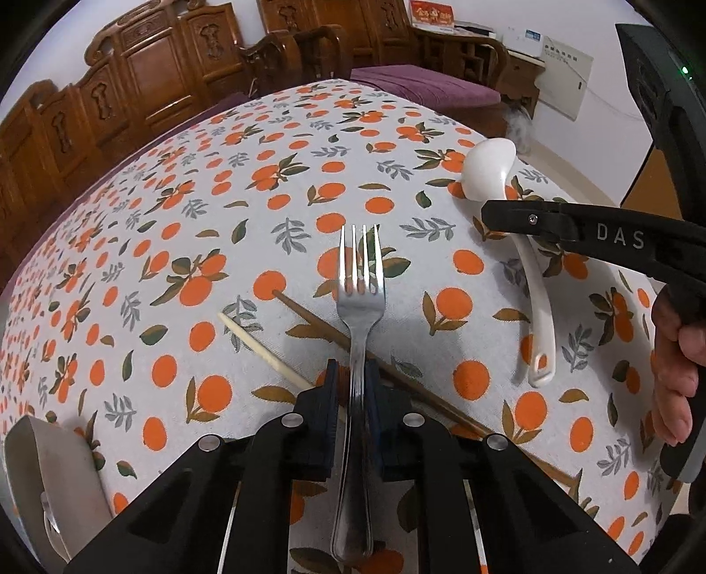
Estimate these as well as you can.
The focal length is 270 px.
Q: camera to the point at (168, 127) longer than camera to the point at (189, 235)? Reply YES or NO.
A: YES.
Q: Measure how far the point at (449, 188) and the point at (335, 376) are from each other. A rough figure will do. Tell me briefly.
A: Close to 7 in.
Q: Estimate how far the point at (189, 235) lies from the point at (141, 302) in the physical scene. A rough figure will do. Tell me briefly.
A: I'd say 3 in.
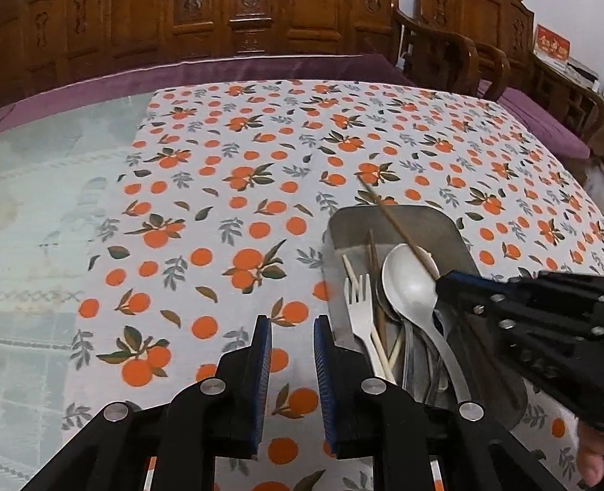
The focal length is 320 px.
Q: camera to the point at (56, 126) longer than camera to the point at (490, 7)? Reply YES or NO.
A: NO.
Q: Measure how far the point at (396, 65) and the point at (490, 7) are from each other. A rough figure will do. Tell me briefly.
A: Close to 26 in.
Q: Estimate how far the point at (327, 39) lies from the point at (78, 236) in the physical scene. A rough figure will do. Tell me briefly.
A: I'd say 46 in.
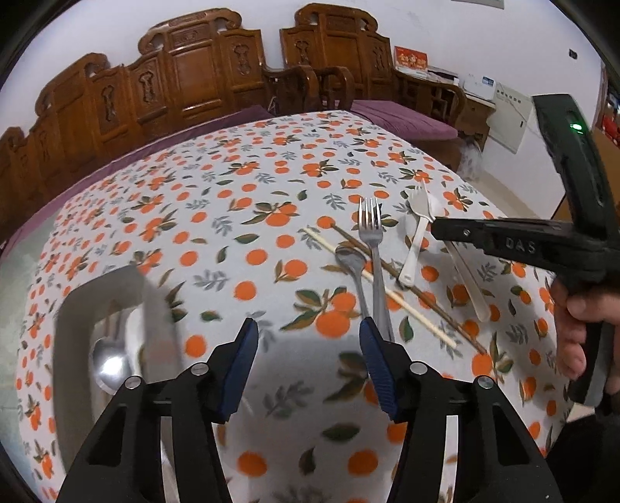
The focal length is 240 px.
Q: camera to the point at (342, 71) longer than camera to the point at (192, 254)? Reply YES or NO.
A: YES.
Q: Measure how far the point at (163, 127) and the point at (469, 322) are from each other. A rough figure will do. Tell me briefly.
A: Close to 51 in.
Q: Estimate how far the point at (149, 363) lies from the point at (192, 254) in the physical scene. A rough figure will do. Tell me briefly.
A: I'd say 6 in.
